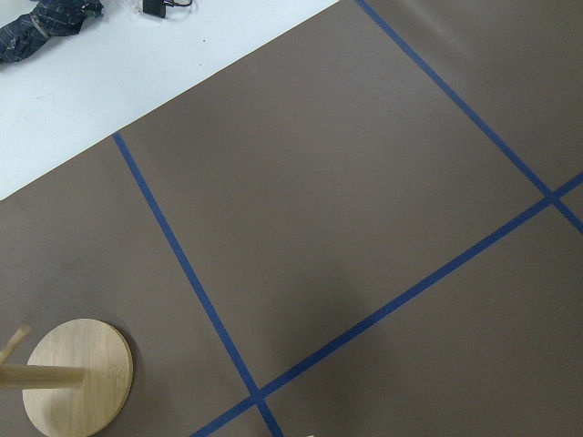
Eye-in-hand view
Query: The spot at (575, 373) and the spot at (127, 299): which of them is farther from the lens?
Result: spot at (127, 299)
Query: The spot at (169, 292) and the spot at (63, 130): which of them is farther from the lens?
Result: spot at (63, 130)
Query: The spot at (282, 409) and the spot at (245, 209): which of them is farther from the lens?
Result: spot at (245, 209)
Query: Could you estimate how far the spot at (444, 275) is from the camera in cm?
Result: 46.8
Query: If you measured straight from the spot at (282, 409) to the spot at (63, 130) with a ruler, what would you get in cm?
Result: 59.6
